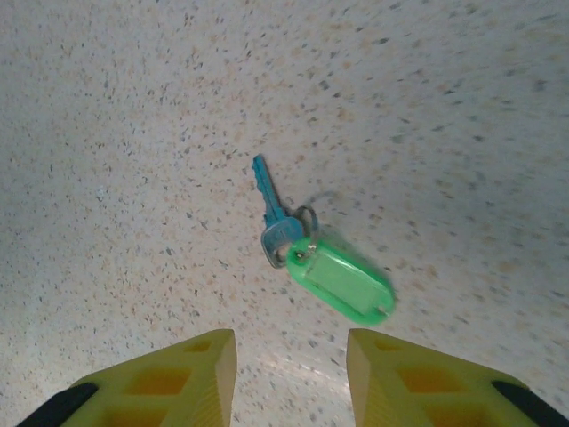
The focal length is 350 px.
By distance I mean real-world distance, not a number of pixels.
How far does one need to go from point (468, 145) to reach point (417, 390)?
87mm

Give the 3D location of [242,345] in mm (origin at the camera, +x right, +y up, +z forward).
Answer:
(-22, -65, 176)

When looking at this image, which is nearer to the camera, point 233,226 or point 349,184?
point 349,184

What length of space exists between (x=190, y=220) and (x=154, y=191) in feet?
0.108

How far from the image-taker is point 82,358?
0.249 m

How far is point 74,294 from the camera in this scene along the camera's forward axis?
25.1cm

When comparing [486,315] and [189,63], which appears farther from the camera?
[189,63]

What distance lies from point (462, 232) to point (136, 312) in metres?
0.190

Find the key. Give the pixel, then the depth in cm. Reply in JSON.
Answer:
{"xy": [271, 209], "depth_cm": 16.0}

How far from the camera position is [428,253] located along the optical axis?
0.130 meters

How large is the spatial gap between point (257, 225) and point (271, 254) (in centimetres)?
1.7

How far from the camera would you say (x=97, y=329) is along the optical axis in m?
0.238

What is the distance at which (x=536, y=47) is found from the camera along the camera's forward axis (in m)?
0.111

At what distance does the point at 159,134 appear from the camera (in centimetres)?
19.9

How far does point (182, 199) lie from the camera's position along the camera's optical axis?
0.193 metres

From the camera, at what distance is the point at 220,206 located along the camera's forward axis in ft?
0.587

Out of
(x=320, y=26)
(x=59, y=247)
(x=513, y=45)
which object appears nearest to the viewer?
(x=513, y=45)

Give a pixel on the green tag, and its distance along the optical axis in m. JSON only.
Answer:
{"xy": [342, 280], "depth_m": 0.144}

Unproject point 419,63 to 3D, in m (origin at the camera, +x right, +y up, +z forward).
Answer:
(0.050, 0.057, 0.129)
